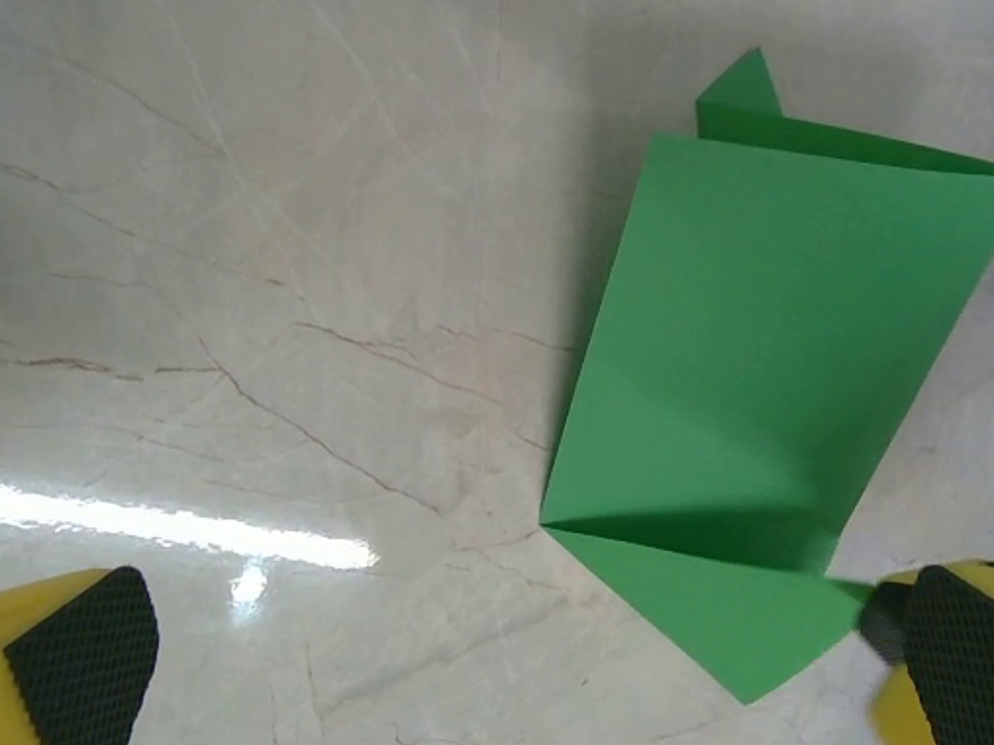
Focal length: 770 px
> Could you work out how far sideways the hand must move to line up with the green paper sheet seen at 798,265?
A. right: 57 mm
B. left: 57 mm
A.
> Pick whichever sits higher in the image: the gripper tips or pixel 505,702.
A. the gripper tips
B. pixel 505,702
A.
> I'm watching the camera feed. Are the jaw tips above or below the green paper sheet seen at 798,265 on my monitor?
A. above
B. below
B.
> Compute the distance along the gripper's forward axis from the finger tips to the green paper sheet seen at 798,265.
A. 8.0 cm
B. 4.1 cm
A.
